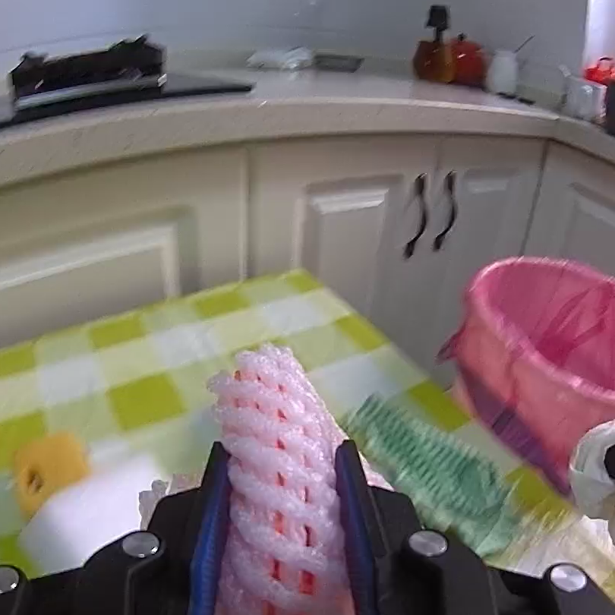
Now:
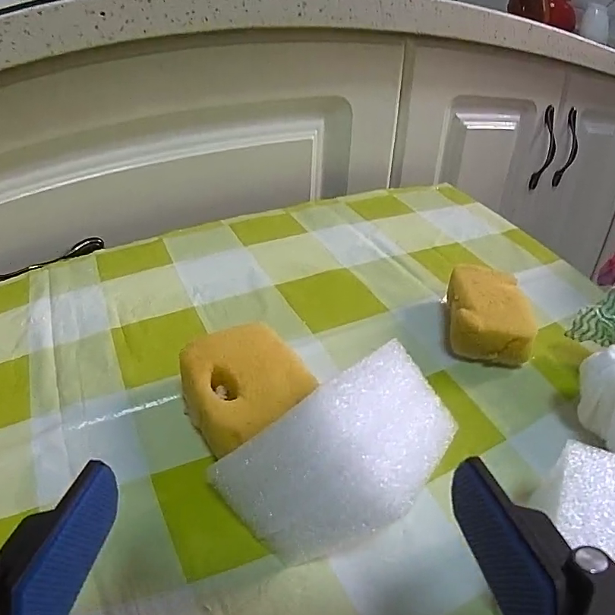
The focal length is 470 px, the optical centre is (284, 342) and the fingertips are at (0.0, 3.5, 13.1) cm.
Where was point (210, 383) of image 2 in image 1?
[28, 477]
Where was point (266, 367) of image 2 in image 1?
[62, 468]
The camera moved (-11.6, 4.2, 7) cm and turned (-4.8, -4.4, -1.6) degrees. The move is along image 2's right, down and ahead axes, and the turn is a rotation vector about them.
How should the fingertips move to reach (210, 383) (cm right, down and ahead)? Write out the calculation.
In image 1: (28, 477)
Lens distortion: too large to triangulate
Estimated depth ≈ 21.1 cm
Right of the camera = (x - centre x) × depth / focal length = (210 - 284) × 21.1 / 470 = -3.3 cm
Down from the camera = (y - centre y) × depth / focal length = (383 - 342) × 21.1 / 470 = 1.8 cm
From the fingertips = (right, down, depth) - fingertips = (-3.3, 1.8, 21.1) - (0.0, 3.5, 13.1) = (-3.3, -1.7, 8.0) cm
Between the fingers? no
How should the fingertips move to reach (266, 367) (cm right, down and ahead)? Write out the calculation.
In image 1: (62, 468)
Lens distortion: too large to triangulate
Estimated depth ≈ 21.7 cm
Right of the camera = (x - centre x) × depth / focal length = (266 - 284) × 21.7 / 470 = -0.8 cm
Down from the camera = (y - centre y) × depth / focal length = (367 - 342) × 21.7 / 470 = 1.2 cm
From the fingertips = (right, down, depth) - fingertips = (-0.8, 1.2, 21.7) - (0.0, 3.5, 13.1) = (-0.8, -2.3, 8.6) cm
Between the fingers? no
